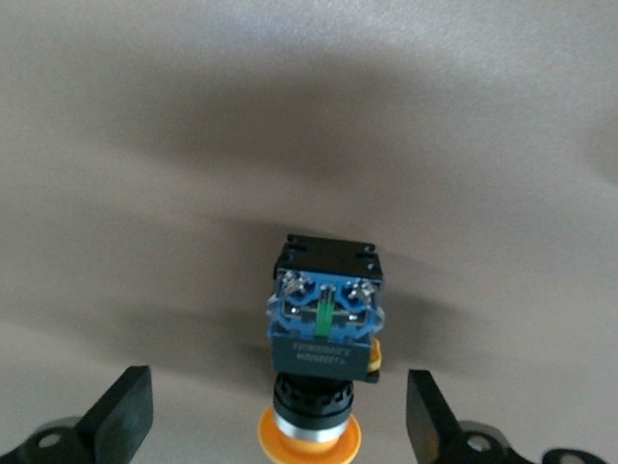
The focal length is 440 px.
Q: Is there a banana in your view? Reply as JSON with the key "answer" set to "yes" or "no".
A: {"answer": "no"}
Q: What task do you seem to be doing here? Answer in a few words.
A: Picking up a push-button switch
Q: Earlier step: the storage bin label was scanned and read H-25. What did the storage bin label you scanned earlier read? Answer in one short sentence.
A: The storage bin label read H-25.
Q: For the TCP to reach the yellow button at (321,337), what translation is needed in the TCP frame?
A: 1.4 centimetres to the right / 2.6 centimetres up / 2.3 centimetres back.
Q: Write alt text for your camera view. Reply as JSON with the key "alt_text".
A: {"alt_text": "A push-button switch with a yellow-orange end and a blue and black body on a plain pale surface, with two dark gripper fingers at the bottom edge"}
